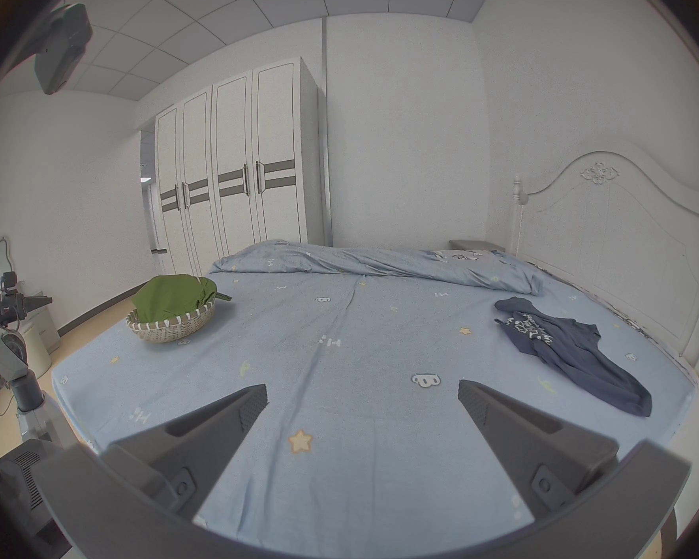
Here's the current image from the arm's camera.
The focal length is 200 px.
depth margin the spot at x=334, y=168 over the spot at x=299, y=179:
41 cm.
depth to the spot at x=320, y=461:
21 cm.
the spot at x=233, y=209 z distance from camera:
148 cm.
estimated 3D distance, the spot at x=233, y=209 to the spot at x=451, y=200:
189 cm.
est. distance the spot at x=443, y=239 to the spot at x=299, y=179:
137 cm.
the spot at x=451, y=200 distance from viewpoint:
171 cm.
